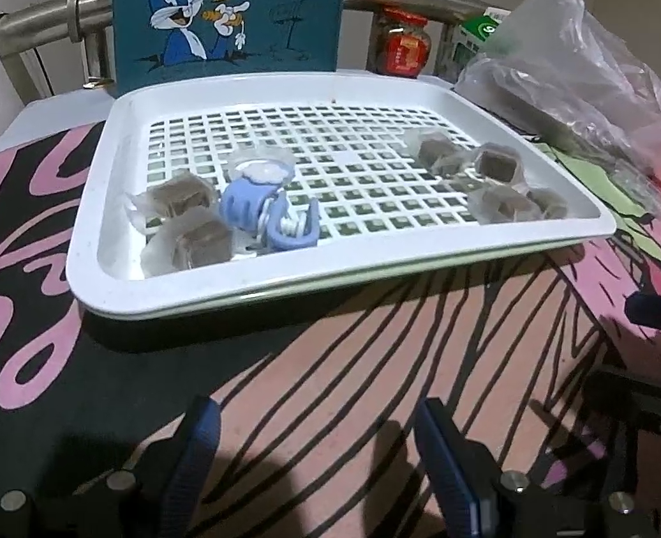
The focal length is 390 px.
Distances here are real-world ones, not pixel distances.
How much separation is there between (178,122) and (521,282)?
0.277m

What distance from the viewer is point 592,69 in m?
0.336

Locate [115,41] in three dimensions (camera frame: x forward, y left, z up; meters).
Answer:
(0.319, 0.223, 0.248)

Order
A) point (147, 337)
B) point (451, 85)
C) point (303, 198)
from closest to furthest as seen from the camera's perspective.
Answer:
point (147, 337), point (303, 198), point (451, 85)

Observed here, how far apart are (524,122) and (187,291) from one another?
448mm

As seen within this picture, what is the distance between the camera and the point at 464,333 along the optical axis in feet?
0.572

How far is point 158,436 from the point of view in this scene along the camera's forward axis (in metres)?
0.121

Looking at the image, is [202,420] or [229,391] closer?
[202,420]

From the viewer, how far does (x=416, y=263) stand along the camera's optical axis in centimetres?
15.3

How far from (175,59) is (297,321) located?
1.184 ft

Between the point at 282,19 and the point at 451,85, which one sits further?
the point at 451,85

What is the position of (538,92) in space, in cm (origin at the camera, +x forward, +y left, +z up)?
(39.2, -25.0, 21.7)

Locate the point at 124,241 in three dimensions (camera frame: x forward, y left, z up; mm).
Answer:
(171, 99, 15)

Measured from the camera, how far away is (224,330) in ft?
0.522

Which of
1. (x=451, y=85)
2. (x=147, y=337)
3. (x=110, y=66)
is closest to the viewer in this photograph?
(x=147, y=337)

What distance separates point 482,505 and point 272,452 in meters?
0.079

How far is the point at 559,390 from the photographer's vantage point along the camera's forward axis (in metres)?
0.155

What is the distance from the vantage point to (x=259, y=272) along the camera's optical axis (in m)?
0.134

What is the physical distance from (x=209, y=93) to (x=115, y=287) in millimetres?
241

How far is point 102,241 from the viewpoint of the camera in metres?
0.143

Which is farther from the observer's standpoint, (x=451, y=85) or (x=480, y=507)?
(x=451, y=85)

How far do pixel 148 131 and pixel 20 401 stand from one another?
0.737ft

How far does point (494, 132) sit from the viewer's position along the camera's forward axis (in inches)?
12.25
